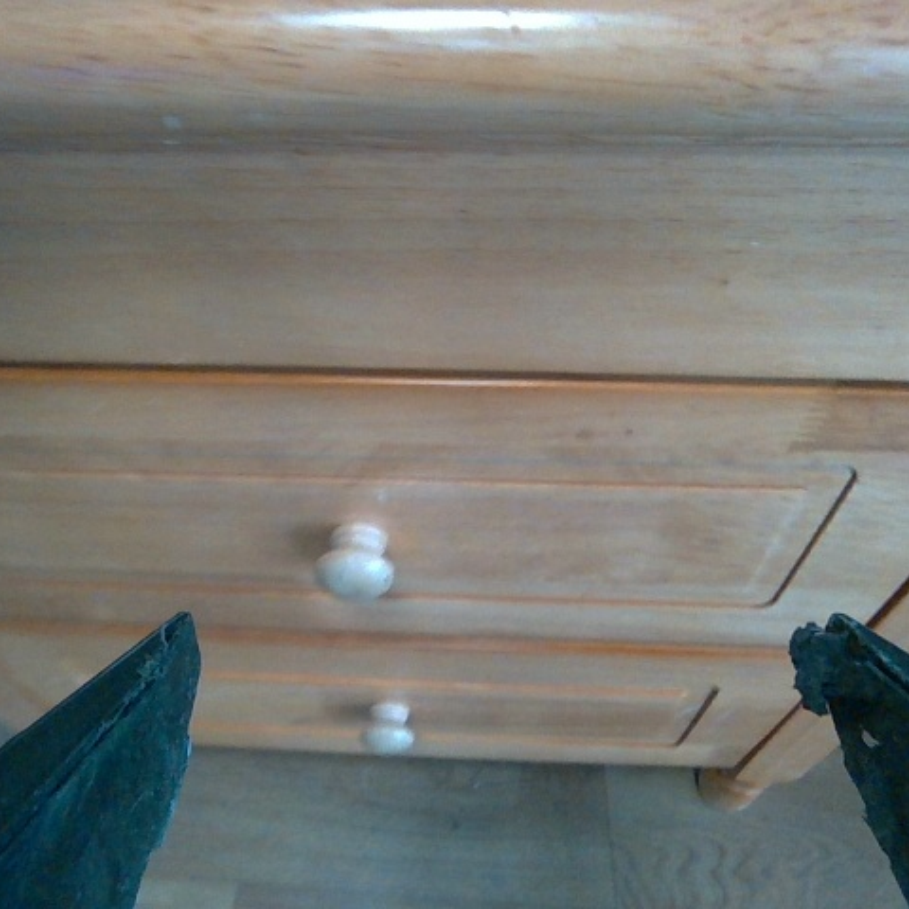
- distance from fingertips to the drawer at (635, 705): 10.7 inches
- Euclidean distance to the round knob at (353, 572) from fingertips: 5.3 inches
